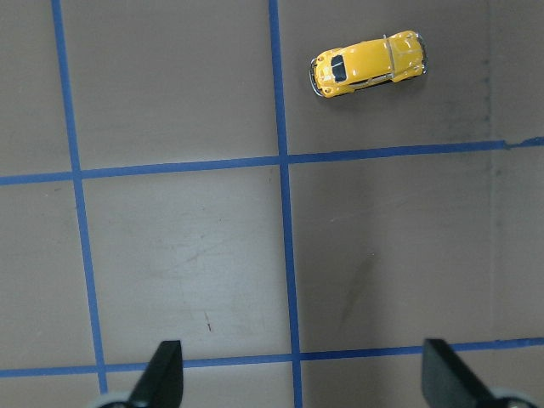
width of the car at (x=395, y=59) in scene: 4.6 cm
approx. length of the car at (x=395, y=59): 12.2 cm
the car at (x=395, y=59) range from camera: 40.4 cm
